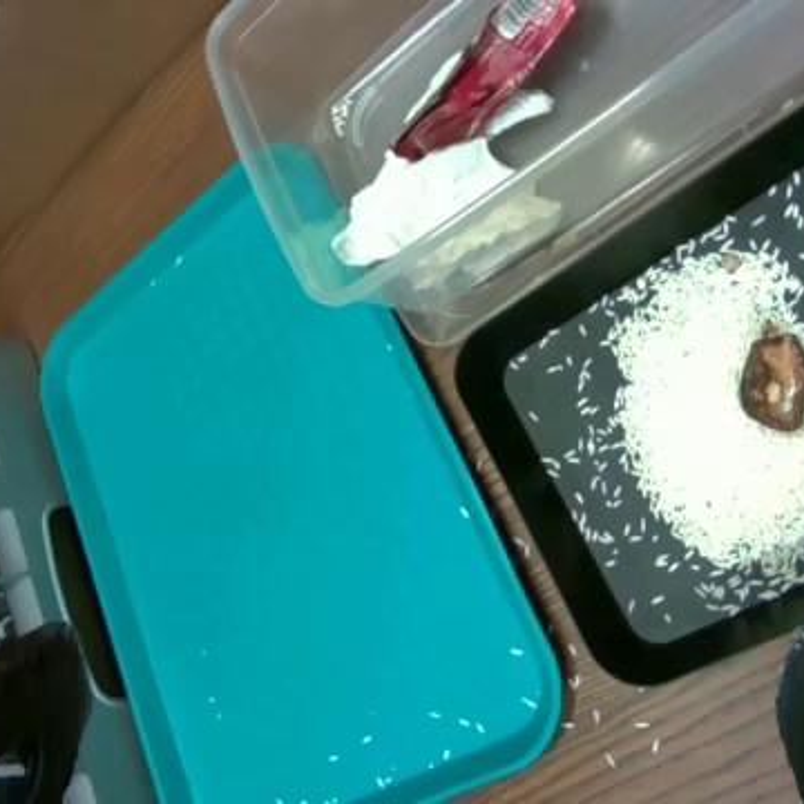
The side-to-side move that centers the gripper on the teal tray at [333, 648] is 5.9 cm left.
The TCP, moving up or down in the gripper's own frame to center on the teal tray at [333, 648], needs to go 24.7 cm down.
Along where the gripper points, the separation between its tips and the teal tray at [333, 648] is 26.2 cm.
